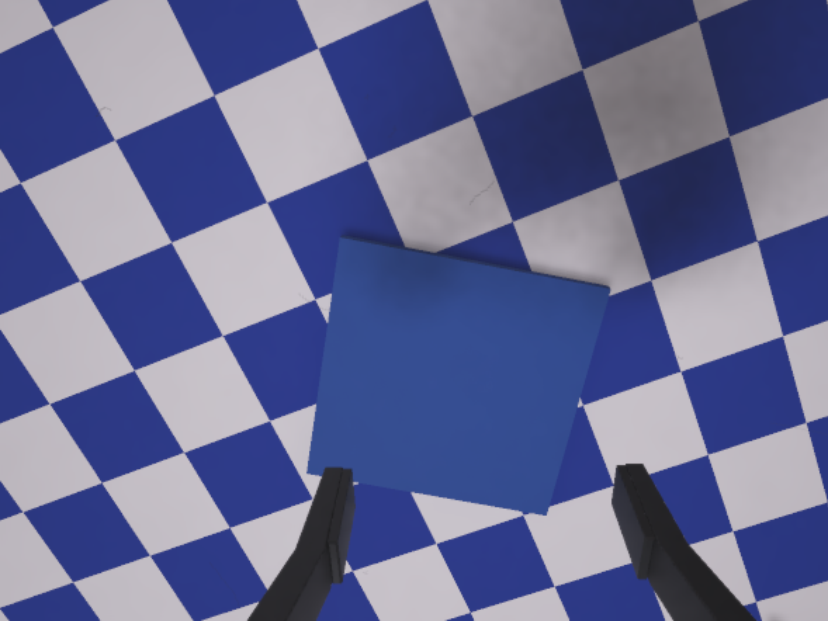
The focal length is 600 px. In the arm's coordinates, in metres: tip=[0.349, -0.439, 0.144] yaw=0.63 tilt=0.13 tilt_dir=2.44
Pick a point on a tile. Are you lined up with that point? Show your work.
Tile: at (451, 374)
Where the gripper would land: (477, 365)
Gap right in the picture ≈ -0.010 m
Gap up in the picture ≈ -0.003 m
Picture right, in the arm's axes = (cos(yaw), sin(yaw)) = (cos(0.63), sin(0.63)) = (0.808, 0.589)
Picture up, in the arm's axes = (-sin(yaw), cos(yaw)) = (-0.589, 0.808)
Move = gap right × picture right + gap up × picture up = -0.010 × (0.808, 0.589) + (-0.003) × (-0.589, 0.808) = (-0.006, -0.008) m
Target = tip + move = (0.349, -0.439) + (-0.006, -0.008) = (0.343, -0.447) m
Distance to move = √((-0.006)² + (-0.008)²) = 0.010 m
Lined up (within 0.02 m)? 0.010 < 0.02, so yes
